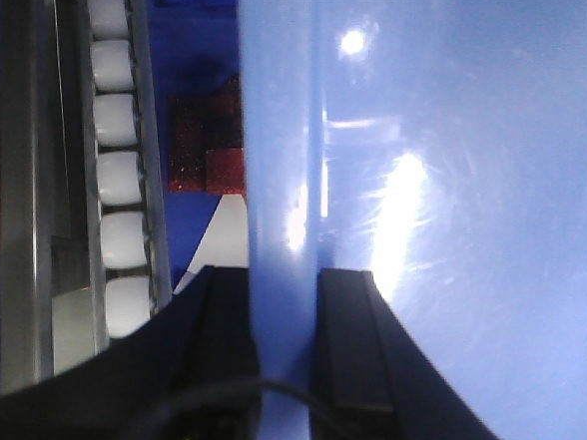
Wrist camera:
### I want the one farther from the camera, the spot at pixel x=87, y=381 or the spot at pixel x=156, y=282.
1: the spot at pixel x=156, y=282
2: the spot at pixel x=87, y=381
1

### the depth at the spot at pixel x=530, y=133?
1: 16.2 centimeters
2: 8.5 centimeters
1

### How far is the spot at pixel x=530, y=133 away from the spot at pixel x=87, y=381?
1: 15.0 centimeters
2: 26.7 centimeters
1

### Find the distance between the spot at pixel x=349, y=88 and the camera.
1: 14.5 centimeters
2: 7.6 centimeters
1

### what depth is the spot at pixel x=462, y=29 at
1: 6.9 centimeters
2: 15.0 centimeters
2

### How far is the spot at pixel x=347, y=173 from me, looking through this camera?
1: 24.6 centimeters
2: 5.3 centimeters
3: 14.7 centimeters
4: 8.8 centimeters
3

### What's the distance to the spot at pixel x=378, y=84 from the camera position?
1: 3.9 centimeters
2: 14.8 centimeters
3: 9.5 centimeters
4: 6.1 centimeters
2

